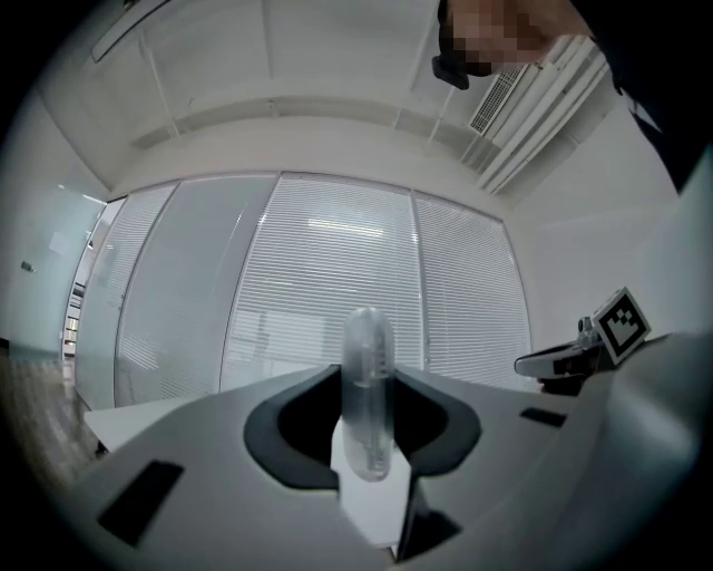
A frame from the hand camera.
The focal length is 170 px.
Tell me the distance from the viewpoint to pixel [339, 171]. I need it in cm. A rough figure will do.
Approximately 111 centimeters
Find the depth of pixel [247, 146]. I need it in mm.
Approximately 1085 millimeters
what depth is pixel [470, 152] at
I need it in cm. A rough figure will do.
Approximately 144 centimeters
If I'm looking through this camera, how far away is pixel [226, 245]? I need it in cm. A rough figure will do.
Approximately 81 centimeters
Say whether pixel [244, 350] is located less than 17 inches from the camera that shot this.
No
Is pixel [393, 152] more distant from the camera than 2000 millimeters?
No
